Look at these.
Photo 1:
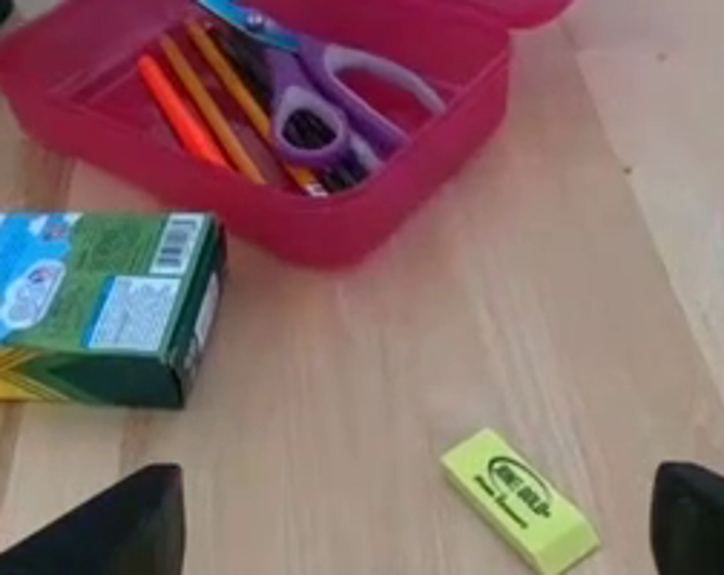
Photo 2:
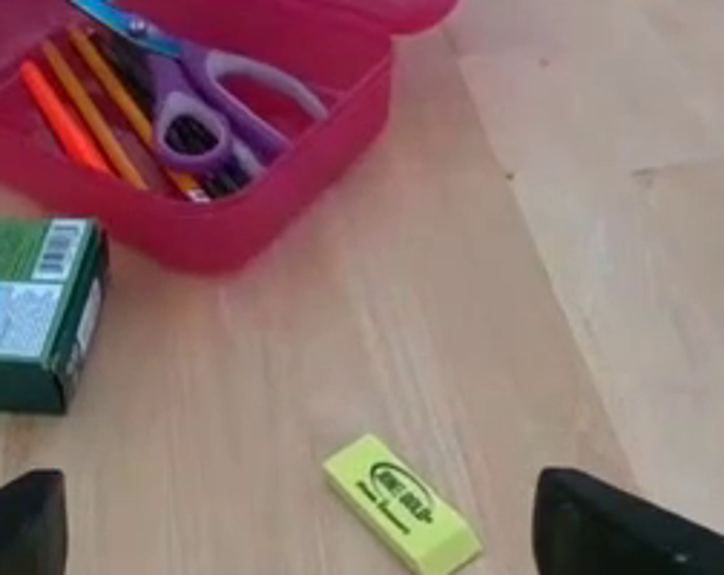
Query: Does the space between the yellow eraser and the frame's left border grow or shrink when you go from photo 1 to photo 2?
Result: shrink
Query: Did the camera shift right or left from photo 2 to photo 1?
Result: left
